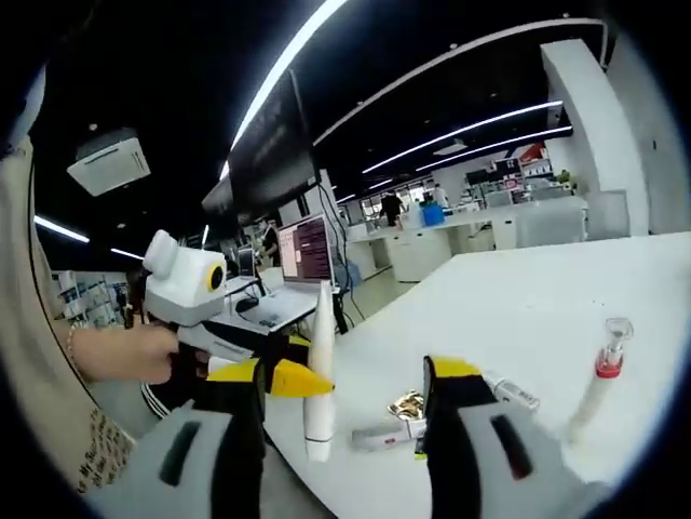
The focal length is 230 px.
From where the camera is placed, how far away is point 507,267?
71.3cm

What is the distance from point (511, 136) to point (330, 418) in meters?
6.181

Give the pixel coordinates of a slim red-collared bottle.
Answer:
(599, 384)

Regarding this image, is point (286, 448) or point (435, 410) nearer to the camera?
point (435, 410)

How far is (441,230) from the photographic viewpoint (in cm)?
270.4

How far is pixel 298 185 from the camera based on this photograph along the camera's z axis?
1.774 ft

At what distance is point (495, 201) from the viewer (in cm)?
290.2

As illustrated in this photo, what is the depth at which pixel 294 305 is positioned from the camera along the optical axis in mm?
671

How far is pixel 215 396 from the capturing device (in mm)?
66

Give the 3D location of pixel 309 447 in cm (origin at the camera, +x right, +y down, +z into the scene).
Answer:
(-3.3, 17.9, 15.9)

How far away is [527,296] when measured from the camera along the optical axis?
1.557 feet

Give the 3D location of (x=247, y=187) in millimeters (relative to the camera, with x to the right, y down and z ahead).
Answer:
(-363, -271, 779)

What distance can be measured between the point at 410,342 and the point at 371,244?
3.669 meters

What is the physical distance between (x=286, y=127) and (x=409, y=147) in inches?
191.32

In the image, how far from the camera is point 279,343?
0.684ft

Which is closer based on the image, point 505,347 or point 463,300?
point 505,347

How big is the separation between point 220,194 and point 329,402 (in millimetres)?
1541

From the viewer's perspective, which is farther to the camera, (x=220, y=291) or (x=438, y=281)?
(x=438, y=281)

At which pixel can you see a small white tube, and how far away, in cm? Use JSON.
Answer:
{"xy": [387, 436], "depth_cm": 23.8}
